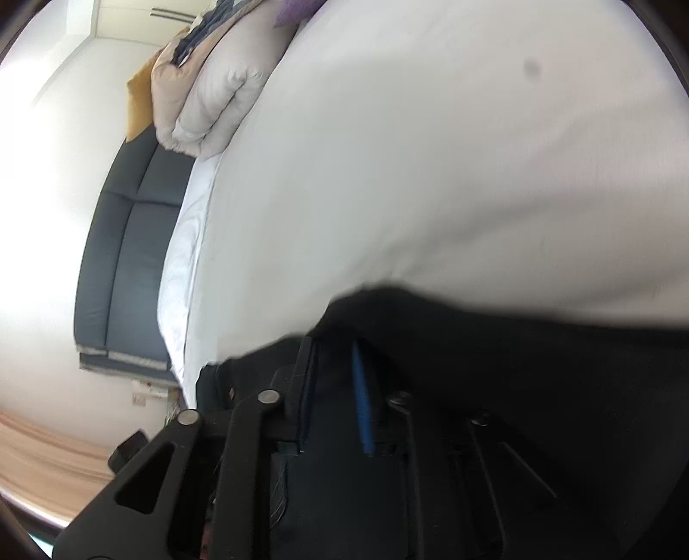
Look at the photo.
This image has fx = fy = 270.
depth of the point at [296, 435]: 0.070 meters
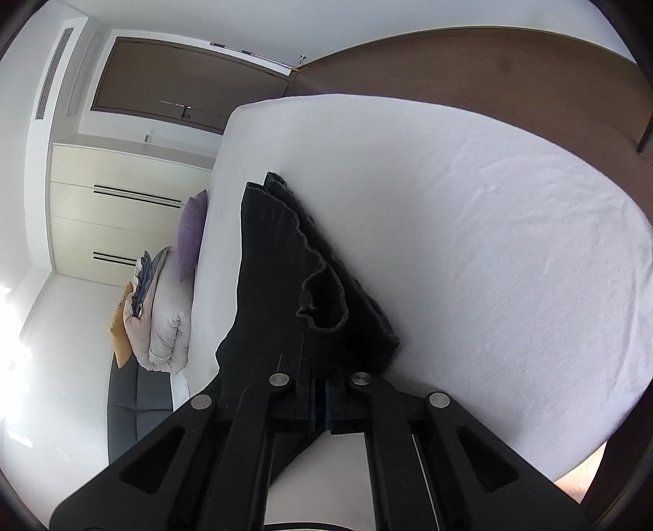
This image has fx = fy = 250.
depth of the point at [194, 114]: 2.120 meters
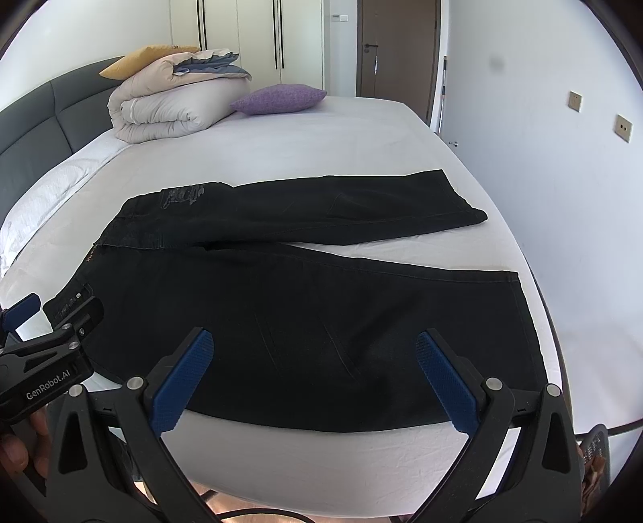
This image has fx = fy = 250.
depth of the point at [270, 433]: 0.231 meters
